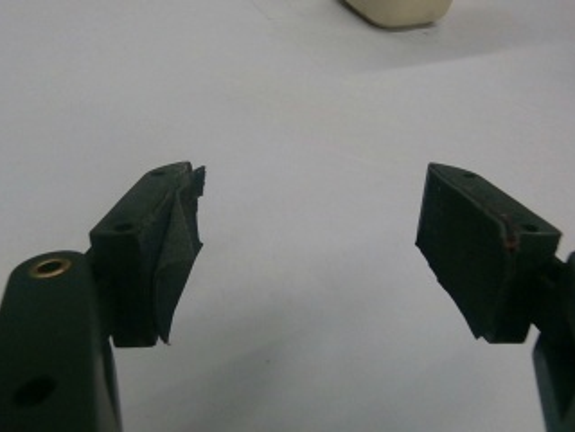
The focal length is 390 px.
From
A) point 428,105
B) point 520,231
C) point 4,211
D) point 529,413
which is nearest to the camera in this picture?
point 520,231

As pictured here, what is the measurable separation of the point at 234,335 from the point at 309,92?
0.528 ft

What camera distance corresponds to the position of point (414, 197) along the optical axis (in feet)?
0.63

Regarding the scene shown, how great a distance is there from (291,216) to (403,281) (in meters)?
0.05

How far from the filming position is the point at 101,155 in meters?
0.18

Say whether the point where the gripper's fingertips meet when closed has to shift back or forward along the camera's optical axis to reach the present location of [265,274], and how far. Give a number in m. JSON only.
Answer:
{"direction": "forward", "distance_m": 0.043}

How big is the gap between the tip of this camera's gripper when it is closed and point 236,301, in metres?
0.06

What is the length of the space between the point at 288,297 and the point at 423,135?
0.14m

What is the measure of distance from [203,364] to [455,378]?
0.09 metres

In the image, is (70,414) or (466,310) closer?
(70,414)

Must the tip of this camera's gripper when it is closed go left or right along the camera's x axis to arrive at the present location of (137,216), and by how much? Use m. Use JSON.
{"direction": "left", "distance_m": 0.035}

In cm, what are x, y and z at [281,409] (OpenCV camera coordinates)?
(-0.2, 6.0, 12.0)

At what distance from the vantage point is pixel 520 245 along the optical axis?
0.07 m

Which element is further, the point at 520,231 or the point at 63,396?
the point at 520,231

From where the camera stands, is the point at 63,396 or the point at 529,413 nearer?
the point at 63,396

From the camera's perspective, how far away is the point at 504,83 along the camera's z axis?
11.23 inches

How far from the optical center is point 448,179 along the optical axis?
98 mm

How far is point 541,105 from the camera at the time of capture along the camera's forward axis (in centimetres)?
27.2

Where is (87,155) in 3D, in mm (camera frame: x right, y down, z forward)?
(-92, -28, 179)

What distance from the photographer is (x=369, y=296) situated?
0.496ft

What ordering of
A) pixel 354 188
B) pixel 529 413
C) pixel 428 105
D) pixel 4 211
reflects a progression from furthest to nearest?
1. pixel 428 105
2. pixel 354 188
3. pixel 4 211
4. pixel 529 413

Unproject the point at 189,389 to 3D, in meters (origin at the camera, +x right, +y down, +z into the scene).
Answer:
(-0.030, 0.054, 0.120)

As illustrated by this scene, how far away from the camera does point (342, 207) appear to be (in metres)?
0.18

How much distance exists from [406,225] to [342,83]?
0.388ft

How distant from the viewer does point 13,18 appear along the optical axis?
0.25 m

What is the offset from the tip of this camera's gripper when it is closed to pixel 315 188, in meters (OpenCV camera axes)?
(0.008, -0.009, 0.078)

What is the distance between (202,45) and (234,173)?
123 mm
